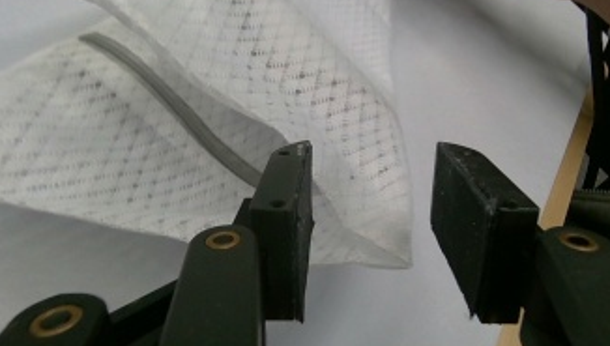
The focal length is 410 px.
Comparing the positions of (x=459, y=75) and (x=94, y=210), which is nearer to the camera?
(x=94, y=210)

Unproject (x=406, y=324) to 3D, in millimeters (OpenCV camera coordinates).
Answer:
(48, 70, 186)

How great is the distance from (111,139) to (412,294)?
0.497 feet

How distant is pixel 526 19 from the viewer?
0.39 m

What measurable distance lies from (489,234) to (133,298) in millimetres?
125

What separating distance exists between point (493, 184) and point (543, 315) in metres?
0.03

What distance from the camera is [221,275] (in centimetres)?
6.4

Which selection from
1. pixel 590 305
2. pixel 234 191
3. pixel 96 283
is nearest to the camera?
pixel 590 305

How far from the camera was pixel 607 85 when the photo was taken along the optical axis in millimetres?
392

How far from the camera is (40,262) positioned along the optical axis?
0.14 m

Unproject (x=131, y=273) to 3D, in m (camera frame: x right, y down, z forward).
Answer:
(-0.062, 0.037, 0.152)

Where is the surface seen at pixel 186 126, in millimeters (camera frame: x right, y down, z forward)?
(-52, -21, 184)

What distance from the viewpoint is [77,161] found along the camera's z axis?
0.16 m

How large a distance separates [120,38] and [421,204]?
17.1 cm

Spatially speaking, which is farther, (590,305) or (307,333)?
(307,333)

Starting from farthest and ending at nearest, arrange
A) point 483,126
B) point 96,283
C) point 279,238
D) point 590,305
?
point 483,126 → point 96,283 → point 279,238 → point 590,305

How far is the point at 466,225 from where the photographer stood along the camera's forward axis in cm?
8.6

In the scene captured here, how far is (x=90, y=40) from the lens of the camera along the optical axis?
184 mm

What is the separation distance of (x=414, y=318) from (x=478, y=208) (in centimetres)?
12.6

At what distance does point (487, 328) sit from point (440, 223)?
0.428 ft

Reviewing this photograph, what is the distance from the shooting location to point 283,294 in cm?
7.9

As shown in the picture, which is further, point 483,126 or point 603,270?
point 483,126

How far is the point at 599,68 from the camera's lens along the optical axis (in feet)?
1.20
